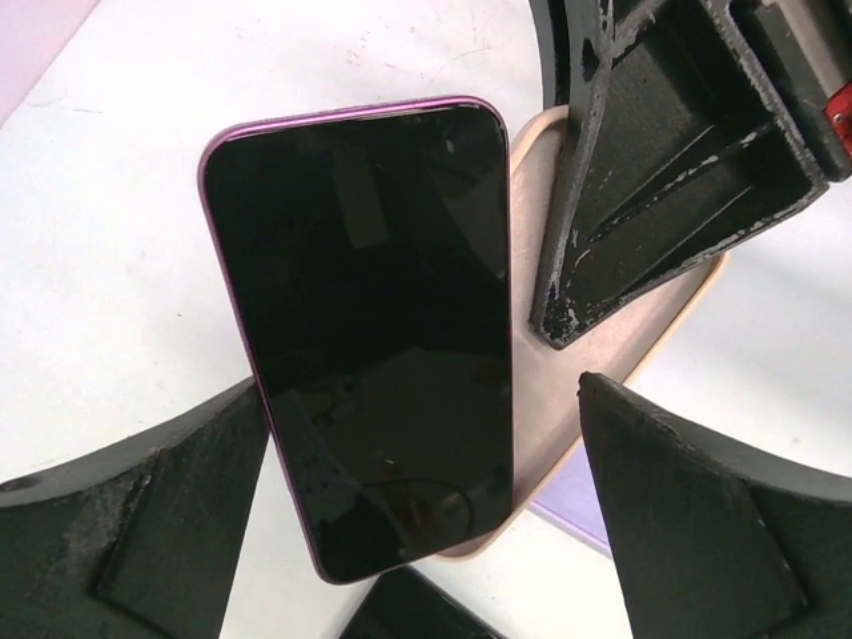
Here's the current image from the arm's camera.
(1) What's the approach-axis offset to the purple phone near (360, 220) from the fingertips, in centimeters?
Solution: 0.9
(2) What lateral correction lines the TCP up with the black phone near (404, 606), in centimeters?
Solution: left by 1.3
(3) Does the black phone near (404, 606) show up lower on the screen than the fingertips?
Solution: yes
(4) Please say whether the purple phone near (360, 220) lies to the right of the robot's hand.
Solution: no
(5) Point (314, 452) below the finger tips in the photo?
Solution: yes
